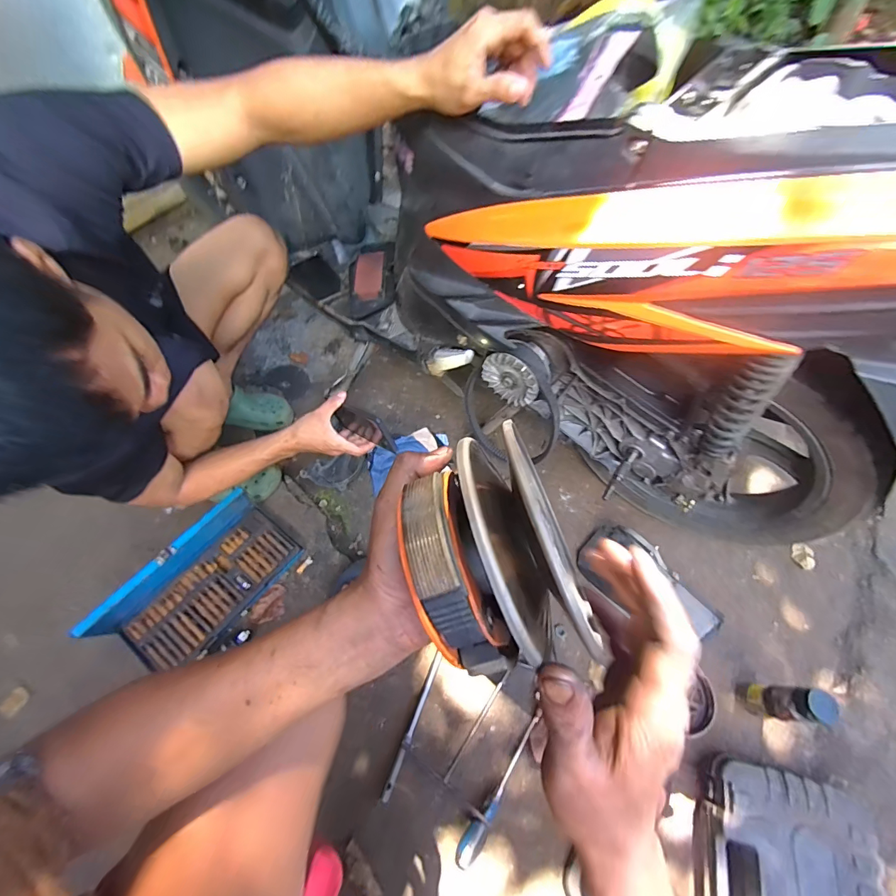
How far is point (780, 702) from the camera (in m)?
0.690
